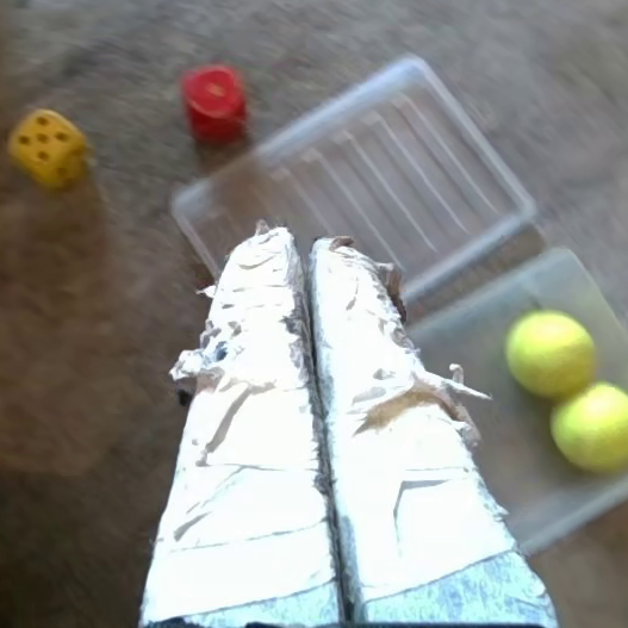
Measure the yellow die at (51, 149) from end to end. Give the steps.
Physical span ~ 6.6 cm
Opposite edges: (22, 120), (79, 177)
Apparent span = sqrt((79 - 22)**2 + (177 - 120)**2) = 81 px
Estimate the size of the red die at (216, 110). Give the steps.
Physical span ~ 6.5 cm
Opposite edges: (208, 66), (223, 142)
Apparent span = sqrt((223 - 208)**2 + (142 - 66)**2) = 77 px
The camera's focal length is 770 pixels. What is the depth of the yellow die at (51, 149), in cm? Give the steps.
Distance = focal length * physical span / apparent span = 770 * 6.6 / 81 = 62.7 cm
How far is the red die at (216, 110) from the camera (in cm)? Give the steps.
Distance = focal length * physical span / apparent span = 770 * 6.5 / 77 = 65.0 cm
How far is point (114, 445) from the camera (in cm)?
63.5
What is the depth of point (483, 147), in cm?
68.6
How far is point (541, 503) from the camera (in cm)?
61.6
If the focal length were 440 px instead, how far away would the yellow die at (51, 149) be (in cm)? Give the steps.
Distance = focal length * physical span / apparent span = 440 * 6.6 / 81 = 35.9 cm
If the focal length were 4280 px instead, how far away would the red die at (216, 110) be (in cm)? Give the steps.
Distance = focal length * physical span / apparent span = 4280 * 6.5 / 77 = 361.3 cm
